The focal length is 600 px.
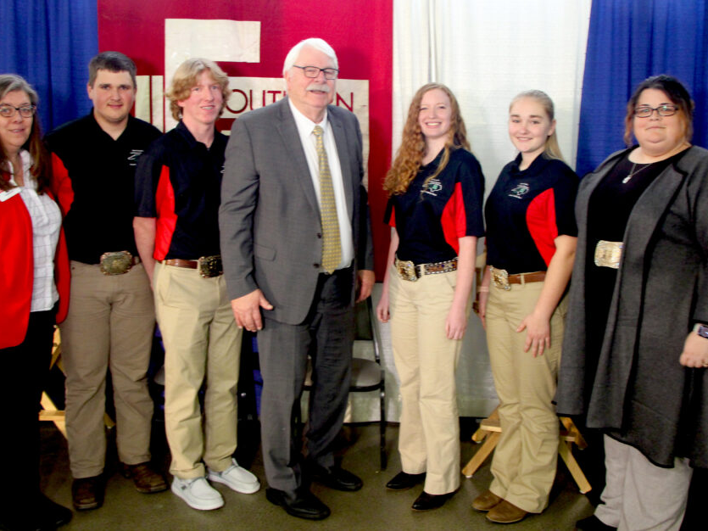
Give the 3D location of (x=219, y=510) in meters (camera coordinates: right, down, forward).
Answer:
(-0.57, 1.04, 2.52)

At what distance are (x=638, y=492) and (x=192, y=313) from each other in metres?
1.79

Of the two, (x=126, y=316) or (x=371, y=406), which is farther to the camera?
(x=371, y=406)

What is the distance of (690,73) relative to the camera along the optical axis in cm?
302

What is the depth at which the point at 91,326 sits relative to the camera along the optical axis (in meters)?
2.50

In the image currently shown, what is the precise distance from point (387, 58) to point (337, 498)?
2201 mm

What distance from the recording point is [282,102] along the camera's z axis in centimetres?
235

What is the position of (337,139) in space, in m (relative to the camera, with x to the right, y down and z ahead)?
(-0.07, -0.51, 2.43)

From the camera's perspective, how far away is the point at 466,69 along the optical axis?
3.20 metres

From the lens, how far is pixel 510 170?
7.84 feet

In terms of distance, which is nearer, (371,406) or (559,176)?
(559,176)

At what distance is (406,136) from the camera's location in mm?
2489

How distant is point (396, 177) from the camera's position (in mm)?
2498

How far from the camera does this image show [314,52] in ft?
7.43

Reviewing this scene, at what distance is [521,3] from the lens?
315 cm

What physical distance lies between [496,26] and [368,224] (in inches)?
54.8

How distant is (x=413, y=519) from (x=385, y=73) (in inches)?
86.2

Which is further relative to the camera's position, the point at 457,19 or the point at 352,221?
the point at 457,19

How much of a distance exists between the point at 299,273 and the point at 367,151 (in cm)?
116

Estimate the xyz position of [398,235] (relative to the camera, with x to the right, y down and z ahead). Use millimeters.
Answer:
(189, -129, 2567)

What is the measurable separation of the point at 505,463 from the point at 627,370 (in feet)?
2.49
